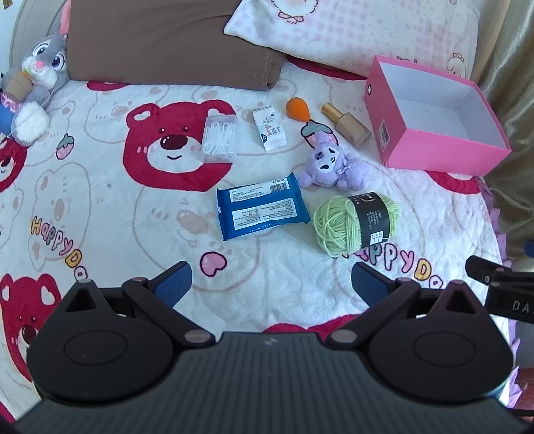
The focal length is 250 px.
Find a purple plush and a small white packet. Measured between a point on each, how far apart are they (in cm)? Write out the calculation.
Purple plush: at (329, 168), depth ≈ 37.2 cm
Small white packet: at (271, 131), depth ≈ 42.2 cm
Offset in the image plane ≈ 11.3 cm
Depth offset = 42.2 - 37.2 = 5.0 cm
Distance = √(offset in the image plane² + depth offset²) = √(11.3² + 5.0²) = 12.4 cm
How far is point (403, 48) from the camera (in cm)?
43.8
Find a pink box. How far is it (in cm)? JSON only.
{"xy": [433, 119], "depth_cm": 46.2}
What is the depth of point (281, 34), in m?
0.405
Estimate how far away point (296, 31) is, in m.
0.401
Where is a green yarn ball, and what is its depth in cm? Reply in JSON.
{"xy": [336, 222], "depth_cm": 30.2}
